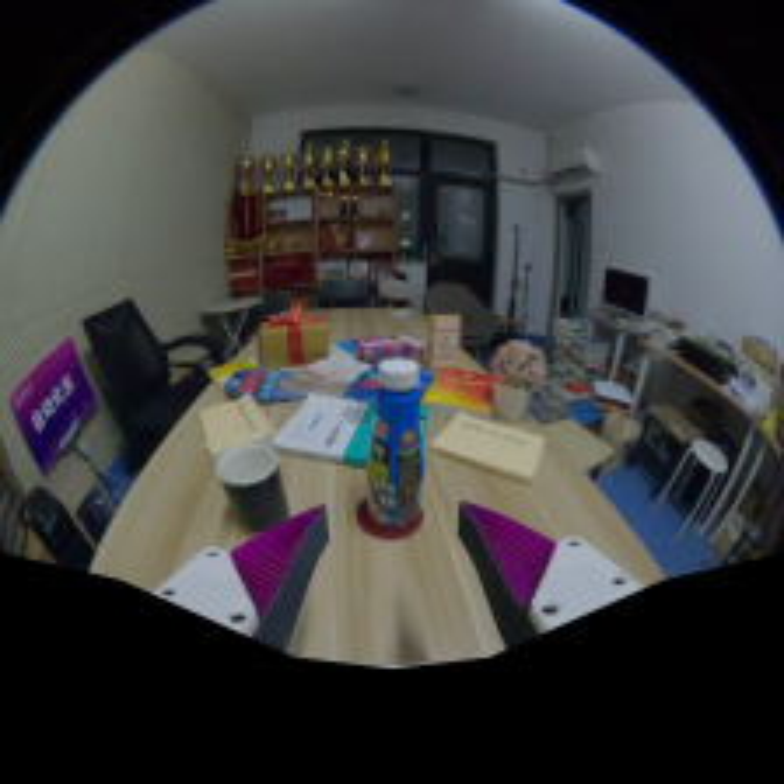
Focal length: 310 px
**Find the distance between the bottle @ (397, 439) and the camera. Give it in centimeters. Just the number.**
30.6

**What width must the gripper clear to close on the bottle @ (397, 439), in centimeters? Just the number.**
5.1

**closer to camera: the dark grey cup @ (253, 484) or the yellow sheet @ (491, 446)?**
dark grey cup

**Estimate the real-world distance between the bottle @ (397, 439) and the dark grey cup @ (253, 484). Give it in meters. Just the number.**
0.175

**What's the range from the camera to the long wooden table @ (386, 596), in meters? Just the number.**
0.280

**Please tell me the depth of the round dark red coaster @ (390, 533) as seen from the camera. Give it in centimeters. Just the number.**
35.7

